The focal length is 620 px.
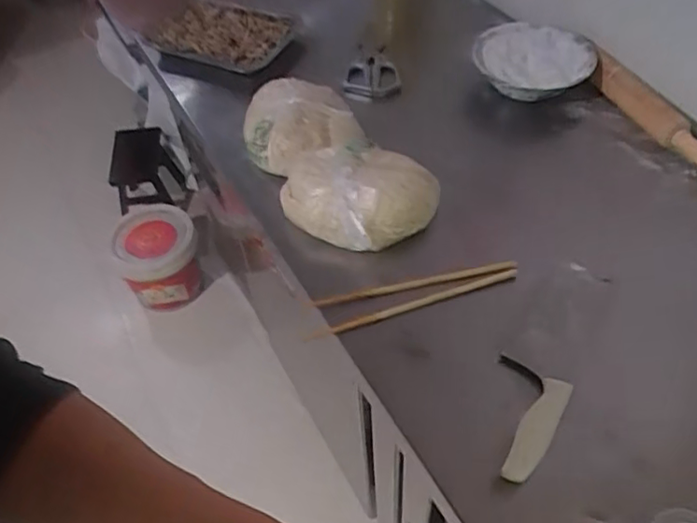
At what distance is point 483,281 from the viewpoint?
2.400 feet

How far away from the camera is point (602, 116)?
0.92 m

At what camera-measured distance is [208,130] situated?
0.90 metres

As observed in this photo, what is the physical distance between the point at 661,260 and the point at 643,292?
0.154ft

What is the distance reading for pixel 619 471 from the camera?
59.8 centimetres

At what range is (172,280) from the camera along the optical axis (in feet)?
4.94

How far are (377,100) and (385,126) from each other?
46mm

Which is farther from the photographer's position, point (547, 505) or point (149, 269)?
point (149, 269)

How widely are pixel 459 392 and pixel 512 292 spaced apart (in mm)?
148

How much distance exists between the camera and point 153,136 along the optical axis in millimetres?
1800

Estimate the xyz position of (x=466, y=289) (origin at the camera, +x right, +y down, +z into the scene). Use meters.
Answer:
(0.138, 0.032, 0.725)

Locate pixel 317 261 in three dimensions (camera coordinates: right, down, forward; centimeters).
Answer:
(-4.0, -0.1, 79.6)

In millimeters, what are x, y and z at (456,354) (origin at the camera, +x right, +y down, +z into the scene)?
(116, 100, 669)

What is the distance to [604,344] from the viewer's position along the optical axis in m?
0.67

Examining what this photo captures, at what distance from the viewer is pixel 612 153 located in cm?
87.9

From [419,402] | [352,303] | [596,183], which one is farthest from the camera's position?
[596,183]

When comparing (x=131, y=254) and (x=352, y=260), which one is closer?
(x=352, y=260)

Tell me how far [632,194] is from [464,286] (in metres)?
0.34

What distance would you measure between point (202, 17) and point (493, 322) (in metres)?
0.71

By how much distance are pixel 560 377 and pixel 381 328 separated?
19.5cm

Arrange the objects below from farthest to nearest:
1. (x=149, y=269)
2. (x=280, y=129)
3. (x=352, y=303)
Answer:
(x=149, y=269), (x=280, y=129), (x=352, y=303)

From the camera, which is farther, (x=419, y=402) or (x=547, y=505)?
(x=419, y=402)

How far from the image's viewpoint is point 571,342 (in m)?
0.67
